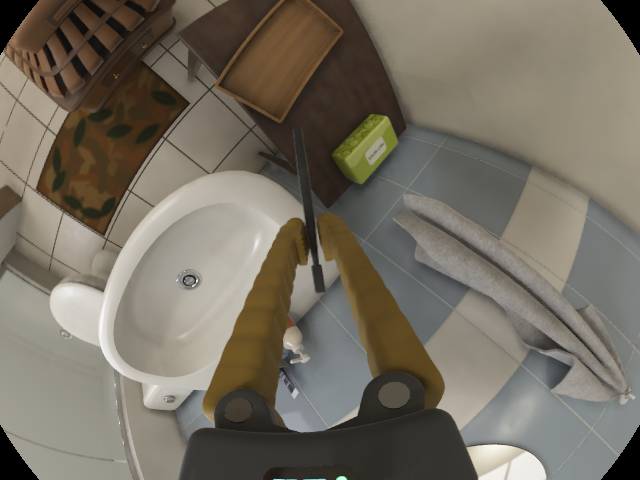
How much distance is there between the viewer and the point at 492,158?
479 mm

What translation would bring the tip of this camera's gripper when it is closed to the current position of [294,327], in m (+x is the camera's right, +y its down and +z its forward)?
(-0.050, 0.203, 0.240)

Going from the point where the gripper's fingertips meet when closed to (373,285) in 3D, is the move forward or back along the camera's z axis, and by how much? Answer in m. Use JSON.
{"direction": "back", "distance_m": 0.125}

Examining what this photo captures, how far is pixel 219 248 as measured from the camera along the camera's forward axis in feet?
1.611

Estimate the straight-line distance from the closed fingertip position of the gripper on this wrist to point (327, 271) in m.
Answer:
0.330

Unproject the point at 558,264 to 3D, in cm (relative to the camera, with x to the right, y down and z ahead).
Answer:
(52.6, 5.4, 28.5)

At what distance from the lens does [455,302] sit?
15.88 inches

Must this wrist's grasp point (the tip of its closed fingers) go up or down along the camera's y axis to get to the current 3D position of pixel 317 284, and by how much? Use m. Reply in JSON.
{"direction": "down", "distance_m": 0.051}

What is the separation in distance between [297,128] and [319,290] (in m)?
0.174

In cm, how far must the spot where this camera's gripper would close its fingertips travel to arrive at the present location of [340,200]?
50.9

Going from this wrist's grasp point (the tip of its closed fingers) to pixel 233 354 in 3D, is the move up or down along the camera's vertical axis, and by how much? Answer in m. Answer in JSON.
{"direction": "down", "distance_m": 0.051}

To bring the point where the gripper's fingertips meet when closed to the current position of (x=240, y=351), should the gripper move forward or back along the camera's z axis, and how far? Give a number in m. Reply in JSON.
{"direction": "back", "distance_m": 0.156}

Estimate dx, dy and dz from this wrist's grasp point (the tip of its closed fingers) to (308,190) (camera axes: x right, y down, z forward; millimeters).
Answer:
(-4, -45, -12)

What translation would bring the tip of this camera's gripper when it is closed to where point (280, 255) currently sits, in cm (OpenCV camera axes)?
(-2.2, 1.7, -7.0)

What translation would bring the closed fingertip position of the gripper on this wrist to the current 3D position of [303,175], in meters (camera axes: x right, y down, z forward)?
(-0.009, -0.061, -0.013)

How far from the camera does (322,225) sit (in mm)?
205

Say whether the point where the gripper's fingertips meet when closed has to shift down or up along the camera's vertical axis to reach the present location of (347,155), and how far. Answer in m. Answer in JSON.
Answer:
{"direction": "up", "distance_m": 0.209}

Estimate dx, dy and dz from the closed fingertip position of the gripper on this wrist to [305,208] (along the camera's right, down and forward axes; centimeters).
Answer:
(-0.7, -2.6, -1.1)
